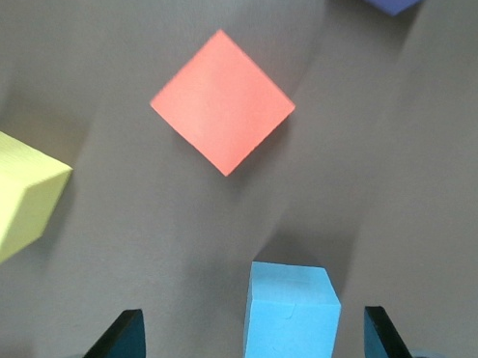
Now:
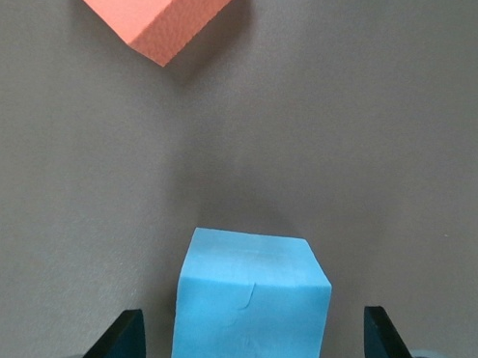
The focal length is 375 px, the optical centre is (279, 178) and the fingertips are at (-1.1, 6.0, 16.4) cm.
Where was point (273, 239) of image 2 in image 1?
[303, 269]
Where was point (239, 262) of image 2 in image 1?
[284, 289]
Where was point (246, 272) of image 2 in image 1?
[289, 295]
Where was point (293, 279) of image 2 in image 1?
[317, 300]
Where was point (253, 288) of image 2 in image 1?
[294, 306]
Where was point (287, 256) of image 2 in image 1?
[313, 282]
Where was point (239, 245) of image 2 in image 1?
[282, 275]
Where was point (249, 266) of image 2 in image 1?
[290, 291]
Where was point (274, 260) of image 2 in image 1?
[305, 286]
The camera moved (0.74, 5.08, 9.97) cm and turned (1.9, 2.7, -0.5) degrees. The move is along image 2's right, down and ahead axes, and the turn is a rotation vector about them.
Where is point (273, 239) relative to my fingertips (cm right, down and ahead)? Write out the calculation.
Same point in image 1: (303, 269)
Lens distortion: small
Corrected for the turn = (303, 269) rotated by (-1.9, -2.7, 0.5) degrees = (285, 282)
Disparity in y = 282 − 239 = 43 px
Pixels from centre = 282 − 178 = 104 px
Depth = (focal length × move down − pixels from centre × move ahead) / disparity = (375 × 5.08 − 104 × 9.97) / 43 = (1905 − 1036.88) / 43 = 868.12 / 43 = 20.2 cm
Right of the camera = (x − centre x) × depth / focal length = (273 − 279) × 20.2 / 375 = -0.3 cm
Down from the camera = (y − centre y) × depth / focal length = (239 − 178) × 20.2 / 375 = 3.3 cm
Offset = (right, down, depth) − fingertips = (-0.3, 3.3, 20.2) − (-1.1, 6.0, 16.4) = (0.8, -2.7, 3.8) cm
Between the fingers? no
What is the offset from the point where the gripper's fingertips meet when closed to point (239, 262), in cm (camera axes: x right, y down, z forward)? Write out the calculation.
Same point in image 1: (284, 289)
Lens distortion: small
Corrected for the turn = (284, 289) rotated by (-1.9, -2.7, 0.5) degrees = (265, 303)
Disparity in y = 303 − 262 = 41 px
Pixels from centre = 303 − 178 = 125 px
Depth = (focal length × move down − pixels from centre × move ahead) / disparity = (375 × 5.08 − 125 × 9.97) / 41 = (1905 − 1246.25) / 41 = 658.75 / 41 = 16.1 cm
Right of the camera = (x − centre x) × depth / focal length = (239 − 279) × 16.1 / 375 = -1.7 cm
Down from the camera = (y − centre y) × depth / focal length = (262 − 178) × 16.1 / 375 = 3.6 cm
Offset = (right, down, depth) − fingertips = (-1.7, 3.6, 16.1) − (-1.1, 6.0, 16.4) = (-0.6, -2.4, -0.3) cm
Between the fingers? no
